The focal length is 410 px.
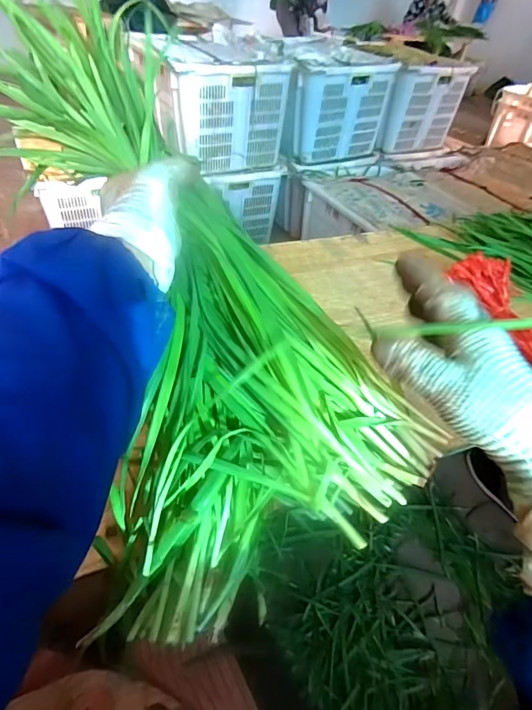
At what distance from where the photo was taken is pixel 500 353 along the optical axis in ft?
0.790

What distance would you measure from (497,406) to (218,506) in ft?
0.629

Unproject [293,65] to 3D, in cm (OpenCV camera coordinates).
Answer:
(10.0, -104.9, 149.3)

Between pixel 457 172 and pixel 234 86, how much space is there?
120.2cm

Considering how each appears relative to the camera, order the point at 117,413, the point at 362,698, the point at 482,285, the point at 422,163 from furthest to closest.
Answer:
the point at 422,163 > the point at 362,698 > the point at 482,285 > the point at 117,413

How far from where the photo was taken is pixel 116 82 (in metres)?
0.323

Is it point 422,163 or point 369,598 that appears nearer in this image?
point 369,598

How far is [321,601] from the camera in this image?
88.7cm

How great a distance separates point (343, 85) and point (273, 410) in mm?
1772

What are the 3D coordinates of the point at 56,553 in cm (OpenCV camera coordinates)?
(-9.8, 9.3, 19.2)

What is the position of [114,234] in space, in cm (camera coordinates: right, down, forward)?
(-9.8, -7.8, 26.5)

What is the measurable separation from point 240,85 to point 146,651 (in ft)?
5.275

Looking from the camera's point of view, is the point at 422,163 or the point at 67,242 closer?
the point at 67,242

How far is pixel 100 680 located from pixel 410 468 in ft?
1.291

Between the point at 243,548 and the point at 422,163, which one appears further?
the point at 422,163

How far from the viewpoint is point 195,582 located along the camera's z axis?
0.896ft

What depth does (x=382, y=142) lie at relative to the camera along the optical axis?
1996 mm

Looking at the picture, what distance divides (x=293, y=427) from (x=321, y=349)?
6.9 cm

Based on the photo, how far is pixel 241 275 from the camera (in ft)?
1.104

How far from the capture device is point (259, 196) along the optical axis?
176.4 centimetres

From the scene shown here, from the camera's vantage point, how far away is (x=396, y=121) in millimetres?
1941

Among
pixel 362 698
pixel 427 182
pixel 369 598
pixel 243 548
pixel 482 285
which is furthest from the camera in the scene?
pixel 427 182

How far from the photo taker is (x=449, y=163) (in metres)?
2.072
